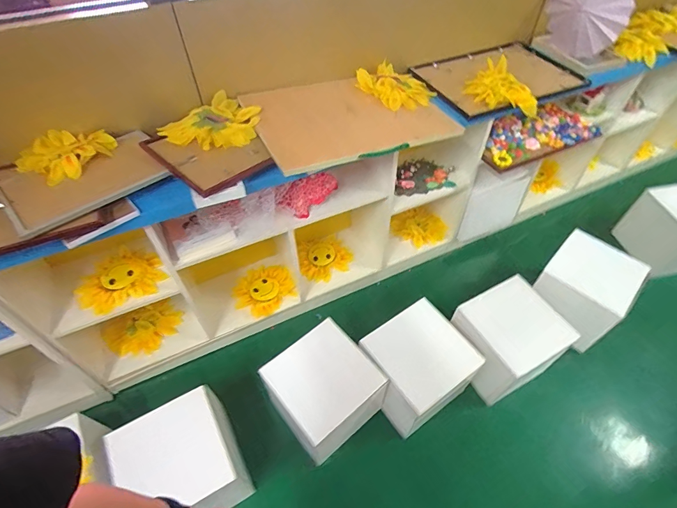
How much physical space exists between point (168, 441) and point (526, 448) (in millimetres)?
1255

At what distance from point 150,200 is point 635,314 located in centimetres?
182.9

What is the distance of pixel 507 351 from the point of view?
1.492m

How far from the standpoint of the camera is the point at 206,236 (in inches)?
48.65

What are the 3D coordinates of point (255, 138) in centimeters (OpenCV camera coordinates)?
(-24.5, -34.1, 113.4)

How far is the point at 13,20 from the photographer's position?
1084 mm

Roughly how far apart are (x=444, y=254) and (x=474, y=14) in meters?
1.032

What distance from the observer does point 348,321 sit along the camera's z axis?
190.9 cm

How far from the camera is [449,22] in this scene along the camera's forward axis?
1.524 m

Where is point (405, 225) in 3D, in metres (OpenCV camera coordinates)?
(0.330, -0.139, 1.880)

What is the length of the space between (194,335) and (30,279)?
586mm

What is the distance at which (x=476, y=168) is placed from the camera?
1509mm

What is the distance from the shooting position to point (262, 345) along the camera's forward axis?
1734 mm

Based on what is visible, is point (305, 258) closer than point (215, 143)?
No

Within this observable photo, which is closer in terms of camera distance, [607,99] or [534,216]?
[607,99]

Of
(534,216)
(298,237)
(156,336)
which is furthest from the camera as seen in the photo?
(534,216)

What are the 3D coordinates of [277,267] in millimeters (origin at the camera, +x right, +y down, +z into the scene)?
(-268, 58, 1688)

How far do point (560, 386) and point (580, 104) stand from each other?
1209 millimetres

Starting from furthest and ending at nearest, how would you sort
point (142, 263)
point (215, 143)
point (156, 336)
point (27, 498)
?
point (156, 336)
point (142, 263)
point (215, 143)
point (27, 498)

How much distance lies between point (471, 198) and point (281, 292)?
36.75 inches

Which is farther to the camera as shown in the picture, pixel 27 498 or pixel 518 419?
pixel 518 419

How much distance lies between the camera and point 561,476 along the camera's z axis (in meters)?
1.386

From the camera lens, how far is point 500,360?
1417 millimetres
